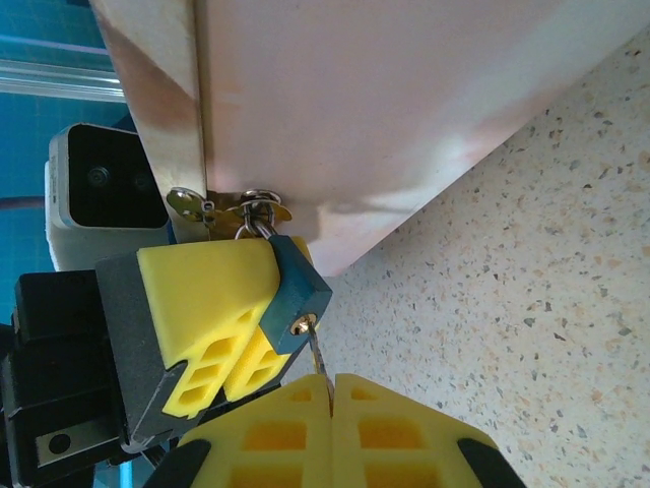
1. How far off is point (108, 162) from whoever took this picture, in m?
0.161 metres
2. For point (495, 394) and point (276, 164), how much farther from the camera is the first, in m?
0.048 metres
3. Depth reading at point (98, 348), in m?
0.139 metres
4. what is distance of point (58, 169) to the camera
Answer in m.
0.155 metres
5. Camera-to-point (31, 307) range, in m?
0.131 metres
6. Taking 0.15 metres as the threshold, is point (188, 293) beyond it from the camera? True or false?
false
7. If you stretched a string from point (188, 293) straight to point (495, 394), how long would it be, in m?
0.122 metres
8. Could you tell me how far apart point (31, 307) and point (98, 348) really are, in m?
0.025 metres
